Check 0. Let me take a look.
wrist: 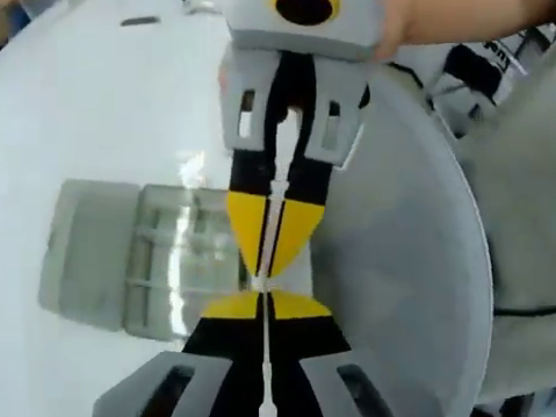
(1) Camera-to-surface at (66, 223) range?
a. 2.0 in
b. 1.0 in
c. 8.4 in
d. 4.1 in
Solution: c. 8.4 in
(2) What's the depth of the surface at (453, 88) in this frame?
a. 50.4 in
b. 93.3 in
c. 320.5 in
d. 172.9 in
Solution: a. 50.4 in
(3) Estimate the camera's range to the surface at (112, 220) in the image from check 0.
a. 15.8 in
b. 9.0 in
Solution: b. 9.0 in
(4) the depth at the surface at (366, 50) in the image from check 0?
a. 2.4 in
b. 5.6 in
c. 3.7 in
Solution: c. 3.7 in
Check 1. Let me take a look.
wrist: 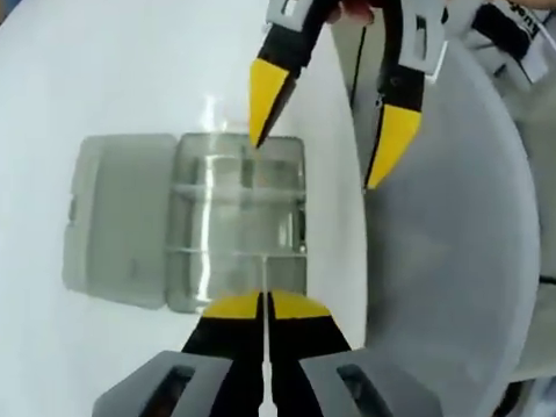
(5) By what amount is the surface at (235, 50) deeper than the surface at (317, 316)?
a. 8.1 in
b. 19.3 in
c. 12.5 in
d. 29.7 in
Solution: a. 8.1 in
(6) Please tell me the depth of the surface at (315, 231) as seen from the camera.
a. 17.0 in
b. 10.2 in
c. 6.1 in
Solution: b. 10.2 in
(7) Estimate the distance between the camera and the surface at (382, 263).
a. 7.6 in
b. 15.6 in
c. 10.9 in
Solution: c. 10.9 in
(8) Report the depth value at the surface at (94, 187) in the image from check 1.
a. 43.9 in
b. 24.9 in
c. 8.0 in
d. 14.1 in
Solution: c. 8.0 in
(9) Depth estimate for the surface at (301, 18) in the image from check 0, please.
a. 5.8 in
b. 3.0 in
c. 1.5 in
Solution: b. 3.0 in
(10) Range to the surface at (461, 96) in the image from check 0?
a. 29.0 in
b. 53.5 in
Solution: b. 53.5 in
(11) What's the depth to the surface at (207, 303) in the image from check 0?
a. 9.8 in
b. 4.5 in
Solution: a. 9.8 in
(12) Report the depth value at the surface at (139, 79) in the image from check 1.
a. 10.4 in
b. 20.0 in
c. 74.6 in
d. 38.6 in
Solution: a. 10.4 in
